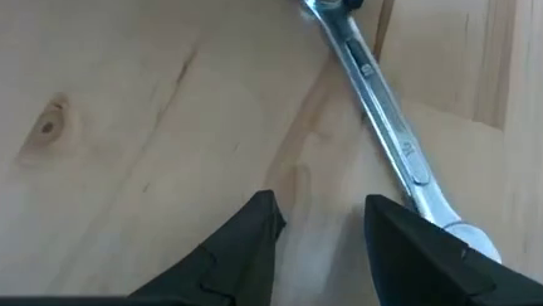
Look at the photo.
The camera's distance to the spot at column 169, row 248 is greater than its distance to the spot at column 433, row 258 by 1.4 inches.
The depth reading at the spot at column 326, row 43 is 5.0 inches.
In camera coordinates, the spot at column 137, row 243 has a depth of 4.1 inches.
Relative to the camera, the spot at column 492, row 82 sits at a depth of 5.0 inches.
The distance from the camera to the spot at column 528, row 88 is 5.0 inches.
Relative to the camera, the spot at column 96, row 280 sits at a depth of 3.9 inches.
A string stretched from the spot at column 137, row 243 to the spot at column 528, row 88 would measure 5.0 inches.
